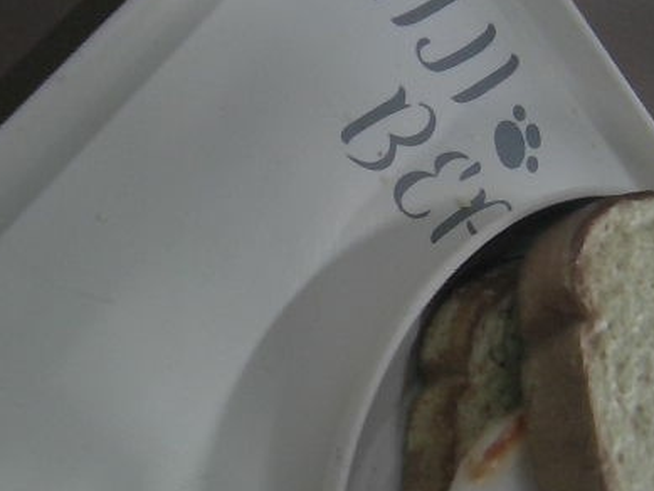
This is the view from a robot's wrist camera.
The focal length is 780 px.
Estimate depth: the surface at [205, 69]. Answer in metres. 0.192 metres from the camera.
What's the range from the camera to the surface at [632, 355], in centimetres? Estimated at 19.6 centimetres.
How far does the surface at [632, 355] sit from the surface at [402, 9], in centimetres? My estimate is 11.2 centimetres.
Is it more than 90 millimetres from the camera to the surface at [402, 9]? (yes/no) yes
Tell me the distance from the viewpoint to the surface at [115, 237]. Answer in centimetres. That's 17.8 centimetres.
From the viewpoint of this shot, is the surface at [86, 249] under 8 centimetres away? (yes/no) no
